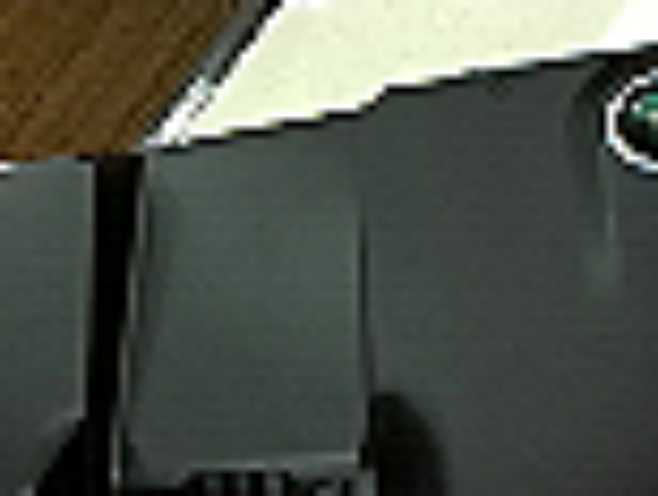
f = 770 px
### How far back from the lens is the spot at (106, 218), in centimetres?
Around 54.0 centimetres

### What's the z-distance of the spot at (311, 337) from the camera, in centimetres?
Around 48.6 centimetres

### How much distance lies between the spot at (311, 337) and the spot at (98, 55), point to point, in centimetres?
Around 53.6 centimetres

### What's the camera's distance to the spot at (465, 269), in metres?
Around 0.427 metres

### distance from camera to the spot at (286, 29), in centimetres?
Around 80.9 centimetres

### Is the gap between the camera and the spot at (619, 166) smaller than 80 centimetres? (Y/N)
Y

